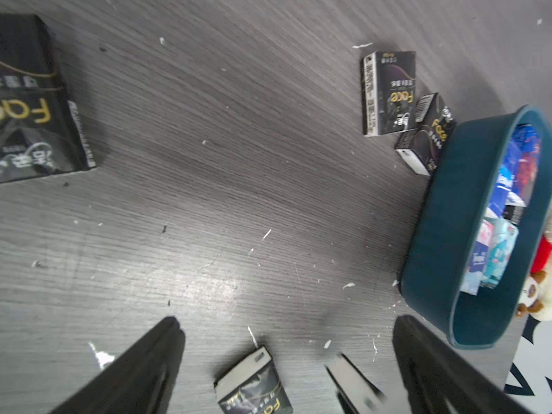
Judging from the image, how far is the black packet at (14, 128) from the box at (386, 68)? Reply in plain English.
Straight-line distance, the black packet at (14, 128) to the box at (386, 68): 0.233 metres.
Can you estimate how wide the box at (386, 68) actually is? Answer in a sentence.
For the box at (386, 68), the width is 0.046 metres.
